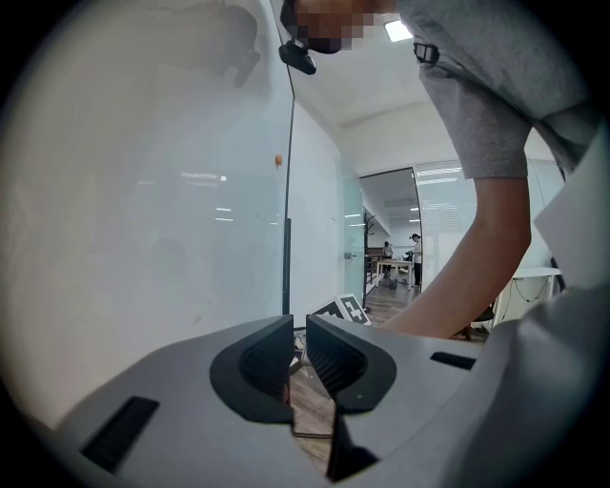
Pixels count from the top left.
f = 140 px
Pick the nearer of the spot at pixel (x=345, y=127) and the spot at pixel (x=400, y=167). spot at pixel (x=400, y=167)
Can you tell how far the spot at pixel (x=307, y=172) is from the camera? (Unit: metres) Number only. 1.2
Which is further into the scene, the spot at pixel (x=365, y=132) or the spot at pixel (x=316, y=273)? spot at pixel (x=365, y=132)
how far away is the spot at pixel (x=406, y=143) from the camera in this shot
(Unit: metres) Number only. 1.8
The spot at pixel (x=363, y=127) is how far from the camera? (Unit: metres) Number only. 2.2
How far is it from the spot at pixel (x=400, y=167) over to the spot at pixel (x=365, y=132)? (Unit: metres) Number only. 1.0
